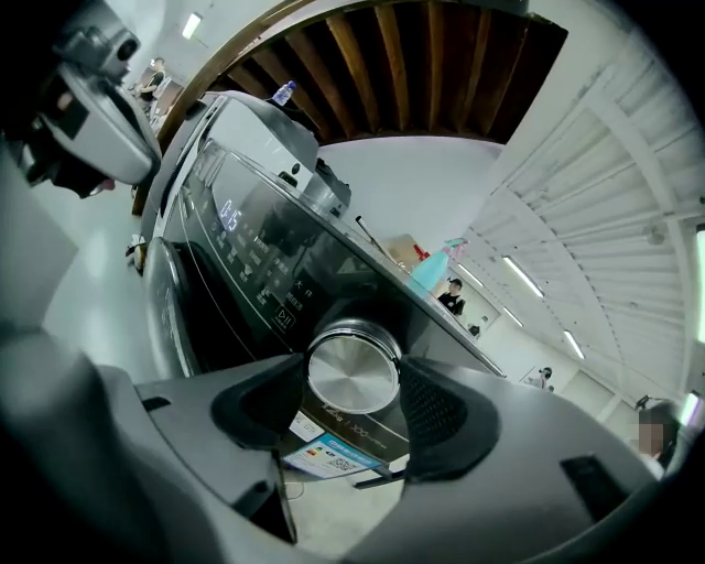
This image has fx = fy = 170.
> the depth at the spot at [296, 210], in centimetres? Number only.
12.4
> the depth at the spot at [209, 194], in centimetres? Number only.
15.3
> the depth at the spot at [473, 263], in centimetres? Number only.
468.8
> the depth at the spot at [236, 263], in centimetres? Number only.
13.0
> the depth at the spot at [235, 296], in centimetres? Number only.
13.5
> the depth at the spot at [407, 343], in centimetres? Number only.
9.8
